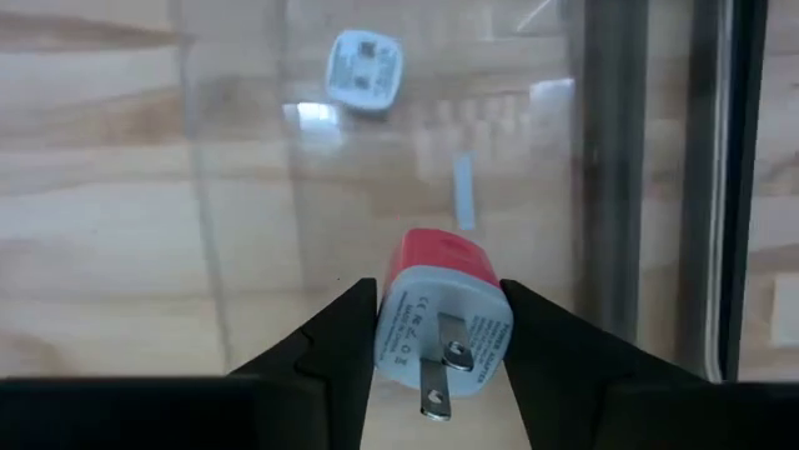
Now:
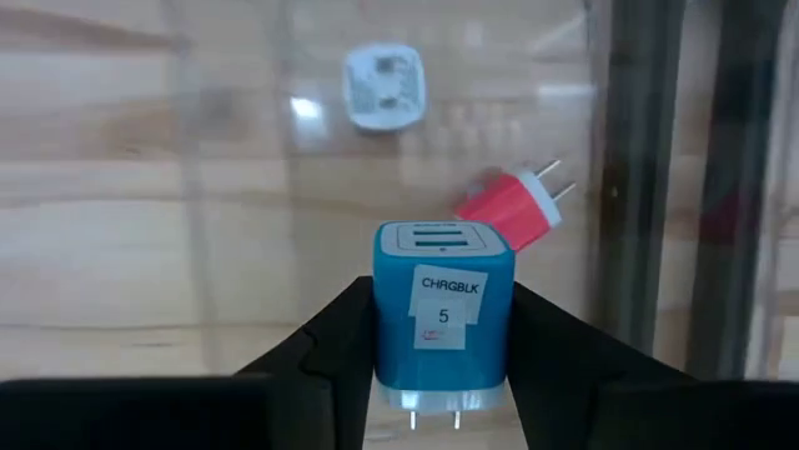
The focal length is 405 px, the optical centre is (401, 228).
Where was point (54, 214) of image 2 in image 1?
[79, 199]
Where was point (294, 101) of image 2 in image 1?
[291, 89]
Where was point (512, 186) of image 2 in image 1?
moved
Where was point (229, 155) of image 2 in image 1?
[232, 139]
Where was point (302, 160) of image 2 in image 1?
[299, 141]
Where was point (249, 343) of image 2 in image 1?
[257, 312]
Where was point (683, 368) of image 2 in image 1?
[670, 328]
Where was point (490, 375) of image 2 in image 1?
moved
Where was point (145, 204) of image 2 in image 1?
[159, 187]
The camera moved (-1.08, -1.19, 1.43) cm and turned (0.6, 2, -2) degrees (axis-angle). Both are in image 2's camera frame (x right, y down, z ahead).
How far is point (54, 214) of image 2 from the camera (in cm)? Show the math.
Same point in image 1: (79, 199)
Lens distortion: small
With the camera's turn undone = (79, 199) rotated by (-0.6, -2, 2) degrees = (57, 191)
Disparity in y = 191 - 214 = -23 px
Pixels from centre = 191 - 228 = -37 px
Depth = (focal length * move down - pixels from centre * move ahead) / disparity = (405 * (-1.19) - (-37) * 1.43) / (-23) = (-481.95 - (-52.91)) / (-23) = -429.04 / (-23) = 18.7 cm
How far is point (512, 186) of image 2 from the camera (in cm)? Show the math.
Same point in image 1: it moved, so can't triangulate
Depth ≈ 16.4 cm
